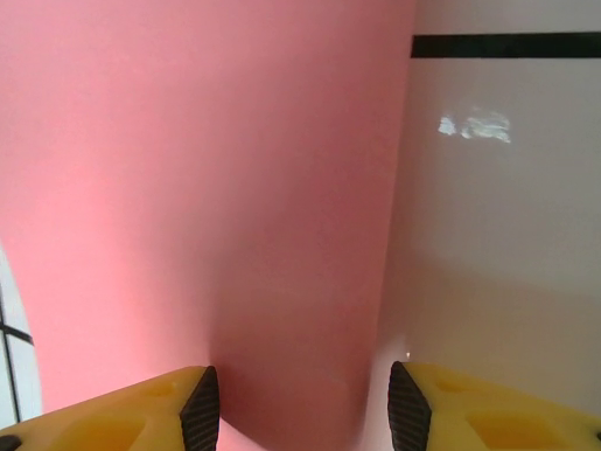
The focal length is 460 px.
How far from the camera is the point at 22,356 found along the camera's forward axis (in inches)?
6.85

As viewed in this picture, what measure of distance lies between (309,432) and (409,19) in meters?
0.093

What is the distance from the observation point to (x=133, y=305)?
0.130 metres

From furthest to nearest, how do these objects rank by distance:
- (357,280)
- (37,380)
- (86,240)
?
(37,380) → (86,240) → (357,280)

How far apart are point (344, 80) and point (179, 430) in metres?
0.066

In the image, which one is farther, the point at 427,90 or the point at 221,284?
the point at 221,284

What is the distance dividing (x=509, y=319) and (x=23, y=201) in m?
0.146

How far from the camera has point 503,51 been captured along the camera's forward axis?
7.7cm

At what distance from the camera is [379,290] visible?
98 mm

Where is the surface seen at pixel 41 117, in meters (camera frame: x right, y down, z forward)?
(-0.077, -0.032, 0.135)

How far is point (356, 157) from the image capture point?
89mm

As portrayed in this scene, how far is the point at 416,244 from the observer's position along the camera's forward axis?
0.303 feet

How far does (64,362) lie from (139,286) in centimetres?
5.6

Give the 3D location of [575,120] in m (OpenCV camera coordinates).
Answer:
(0.045, -0.017, 0.075)

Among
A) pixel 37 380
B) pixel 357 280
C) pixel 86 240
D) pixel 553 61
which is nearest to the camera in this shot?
pixel 553 61

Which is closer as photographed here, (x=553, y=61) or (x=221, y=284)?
(x=553, y=61)

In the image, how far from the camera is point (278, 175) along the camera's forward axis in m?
0.094

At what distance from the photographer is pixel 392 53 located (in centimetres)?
8.3

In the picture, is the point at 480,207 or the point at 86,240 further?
the point at 86,240

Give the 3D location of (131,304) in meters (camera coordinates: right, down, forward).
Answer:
(-0.048, 0.022, 0.130)

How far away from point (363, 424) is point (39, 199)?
4.67 inches

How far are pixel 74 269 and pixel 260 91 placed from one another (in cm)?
9.2

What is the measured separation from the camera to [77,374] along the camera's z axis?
0.155 meters
